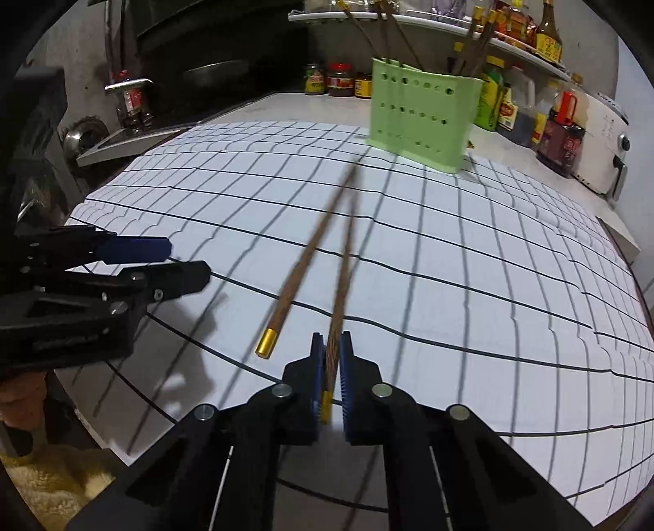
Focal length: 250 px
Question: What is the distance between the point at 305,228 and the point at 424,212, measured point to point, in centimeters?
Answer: ~11.0 centimeters

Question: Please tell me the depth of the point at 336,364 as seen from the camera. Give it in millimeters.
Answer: Roughly 124 millimeters from the viewpoint.

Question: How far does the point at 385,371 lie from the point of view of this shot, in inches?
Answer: The camera is 4.8 inches from the point at 385,371.

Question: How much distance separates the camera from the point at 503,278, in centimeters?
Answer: 16.4 centimeters or so.

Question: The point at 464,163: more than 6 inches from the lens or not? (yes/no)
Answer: yes

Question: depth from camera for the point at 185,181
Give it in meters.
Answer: Approximately 0.256 meters.

